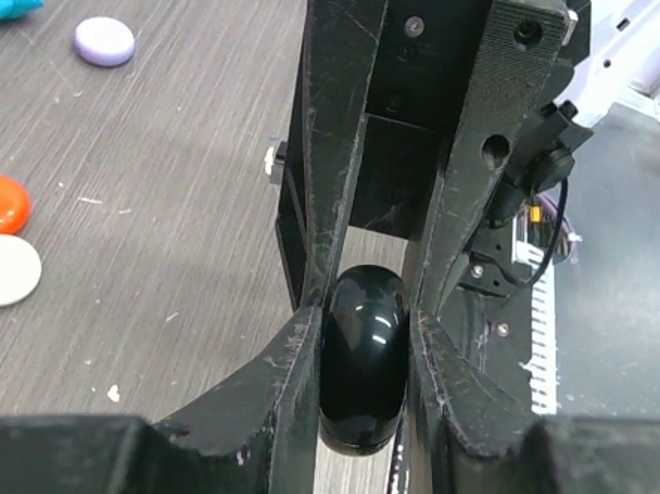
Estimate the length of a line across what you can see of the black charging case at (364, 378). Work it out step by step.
Actual span: about 4.6 cm
Endpoints: (364, 265), (364, 454)
Apparent span = 454 - 265 = 189 px
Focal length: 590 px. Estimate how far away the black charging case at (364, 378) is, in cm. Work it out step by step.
Depth = focal length * actual span / apparent span = 590 * 4.6 / 189 = 14.4 cm
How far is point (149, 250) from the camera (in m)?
0.432
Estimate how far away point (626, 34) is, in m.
0.390
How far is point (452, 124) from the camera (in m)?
0.190
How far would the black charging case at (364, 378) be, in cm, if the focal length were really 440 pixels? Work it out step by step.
Depth = focal length * actual span / apparent span = 440 * 4.6 / 189 = 10.7 cm
